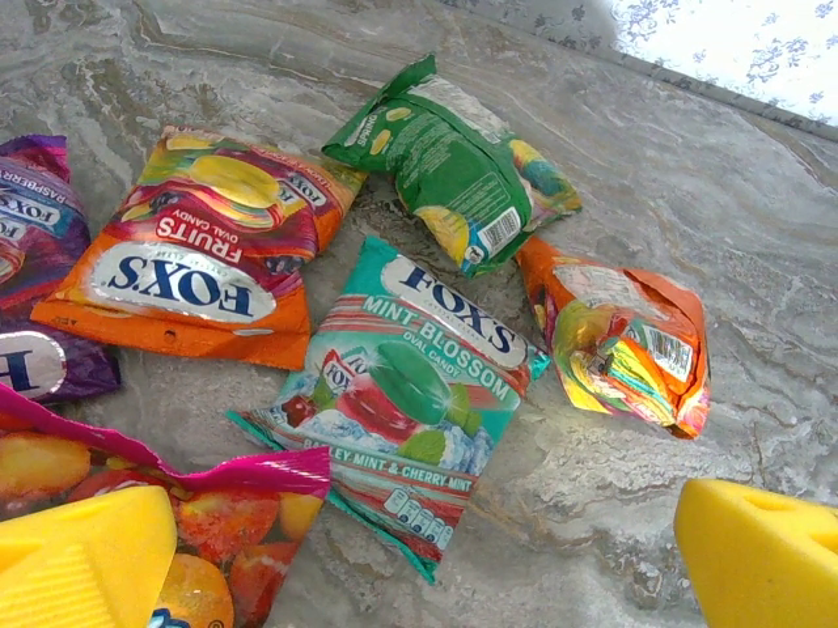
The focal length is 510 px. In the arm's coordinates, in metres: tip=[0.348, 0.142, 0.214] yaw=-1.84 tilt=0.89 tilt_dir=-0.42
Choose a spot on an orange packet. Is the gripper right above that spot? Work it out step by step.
Orange packet: pixel (190, 275)
Where the gripper would land: (362, 539)
Gap right in the picture ≈ -0.096 m
Gap up in the picture ≈ 0.126 m
Picture right, in the arm's axes = (cos(yaw), sin(yaw)) = (cos(-1.84), sin(-1.84)) = (-0.266, -0.964)
Picture up, in the arm's axes = (-sin(yaw), cos(yaw)) = (0.964, -0.266)
Move = gap right × picture right + gap up × picture up = -0.096 × (-0.266, -0.964) + 0.126 × (0.964, -0.266) = (0.147, 0.059) m
Goal = tip + move = (0.348, 0.142) + (0.147, 0.059) = (0.495, 0.201) m
Distance to move = √(0.147² + 0.059²) = 0.158 m
Lined up (within 0.02 m)? 0.158 ≥ 0.02, so no
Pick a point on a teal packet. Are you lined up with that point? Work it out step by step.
Teal packet: pixel (414, 380)
Where the gripper would land: (362, 539)
Gap right in the picture ≈ 0.021 m
Gap up in the picture ≈ 0.073 m
Picture right, in the arm's axes = (cos(yaw), sin(yaw)) = (cos(-1.84), sin(-1.84)) = (-0.266, -0.964)
Picture up, in the arm's axes = (-sin(yaw), cos(yaw)) = (0.964, -0.266)
Move = gap right × picture right + gap up × picture up = 0.021 × (-0.266, -0.964) + 0.073 × (0.964, -0.266) = (0.065, -0.040) m
Goal = tip + move = (0.348, 0.142) + (0.065, -0.040) = (0.413, 0.102) m
Distance to move = √(0.065² + (-0.040)²) = 0.076 m
Lined up (within 0.02 m)? 0.076 ≥ 0.02, so no
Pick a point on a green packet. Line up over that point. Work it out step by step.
Green packet: pixel (481, 189)
Where the gripper would land: (362, 539)
Gap right in the picture ≈ 0.061 m
Gap up in the picture ≈ 0.190 m
Picture right, in the arm's axes = (cos(yaw), sin(yaw)) = (cos(-1.84), sin(-1.84)) = (-0.266, -0.964)
Picture up, in the arm's axes = (-sin(yaw), cos(yaw)) = (0.964, -0.266)
Move = gap right × picture right + gap up × picture up = 0.061 × (-0.266, -0.964) + 0.190 × (0.964, -0.266) = (0.167, -0.109) m
Goal = tip + move = (0.348, 0.142) + (0.167, -0.109) = (0.515, 0.033) m
Distance to move = √(0.167² + (-0.109)²) = 0.199 m
Lined up already (within 0.02 m)? 0.199 ≥ 0.02, so no
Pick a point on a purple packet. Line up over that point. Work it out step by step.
Purple packet: pixel (50, 365)
Where the gripper would land: (362, 539)
Gap right in the picture ≈ -0.159 m
Gap up in the picture ≈ 0.080 m
Picture right, in the arm's axes = (cos(yaw), sin(yaw)) = (cos(-1.84), sin(-1.84)) = (-0.266, -0.964)
Picture up, in the arm's axes = (-sin(yaw), cos(yaw)) = (0.964, -0.266)
Move = gap right × picture right + gap up × picture up = -0.159 × (-0.266, -0.964) + 0.080 × (0.964, -0.266) = (0.119, 0.132) m
Goal = tip + move = (0.348, 0.142) + (0.119, 0.132) = (0.467, 0.274) m
Distance to move = √(0.119² + 0.132²) = 0.178 m
Lined up already (within 0.02 m)? 0.178 ≥ 0.02, so no
